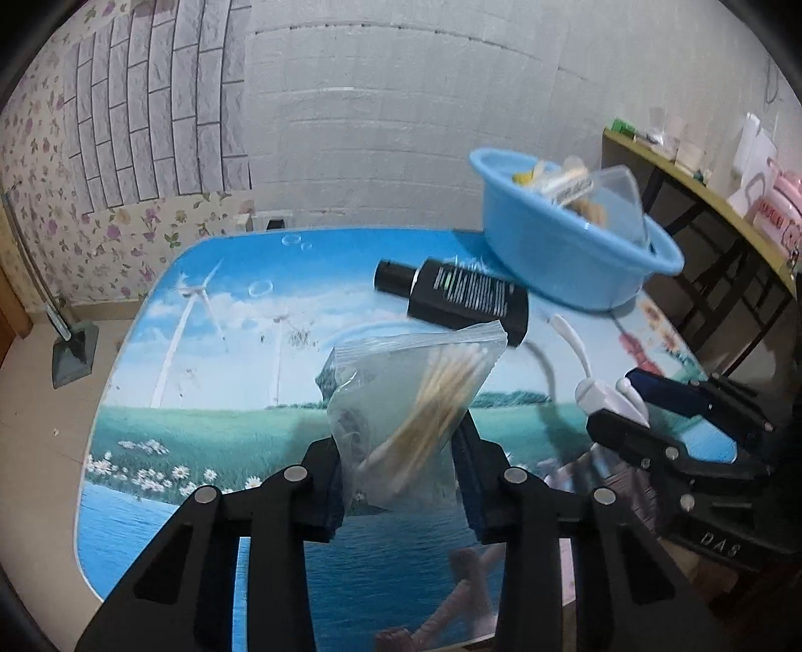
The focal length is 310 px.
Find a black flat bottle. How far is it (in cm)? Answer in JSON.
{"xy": [461, 296], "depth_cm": 21.7}
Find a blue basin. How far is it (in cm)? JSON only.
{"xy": [552, 261], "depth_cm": 23.3}
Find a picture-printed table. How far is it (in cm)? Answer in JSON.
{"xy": [201, 351], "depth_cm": 18.3}
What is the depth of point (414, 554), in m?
0.118
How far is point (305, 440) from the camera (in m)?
0.153
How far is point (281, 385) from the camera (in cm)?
17.5
